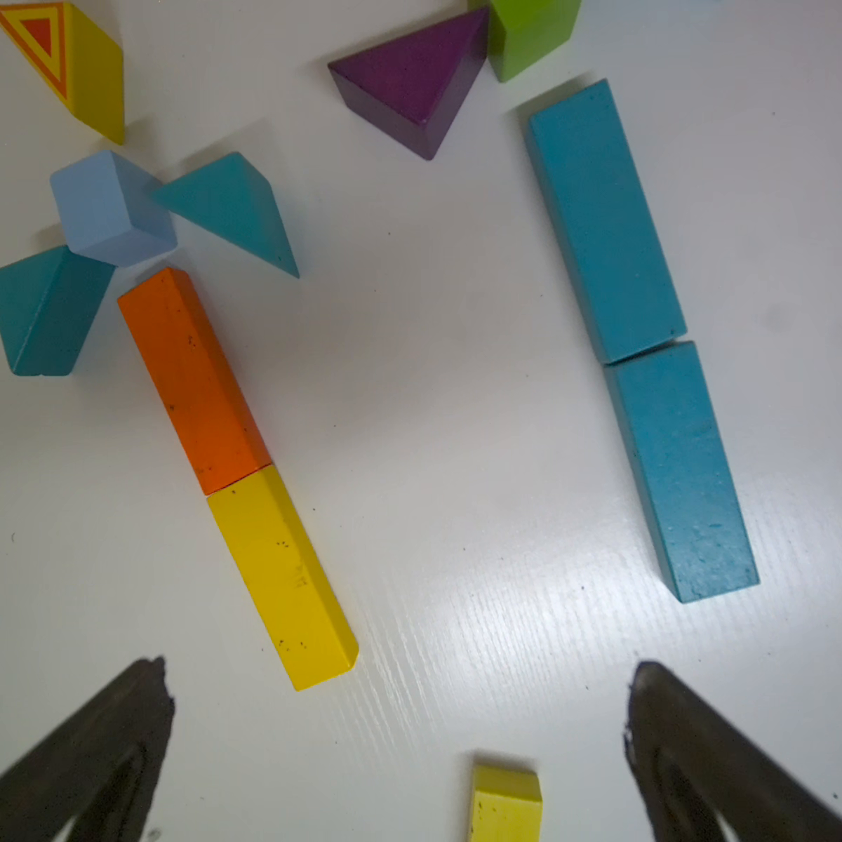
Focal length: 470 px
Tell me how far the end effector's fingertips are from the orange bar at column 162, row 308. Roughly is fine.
7 inches

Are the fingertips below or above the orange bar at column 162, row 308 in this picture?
below

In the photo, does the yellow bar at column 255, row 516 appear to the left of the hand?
yes

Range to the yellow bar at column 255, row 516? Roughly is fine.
8 inches

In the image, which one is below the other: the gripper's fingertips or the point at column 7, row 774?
the point at column 7, row 774

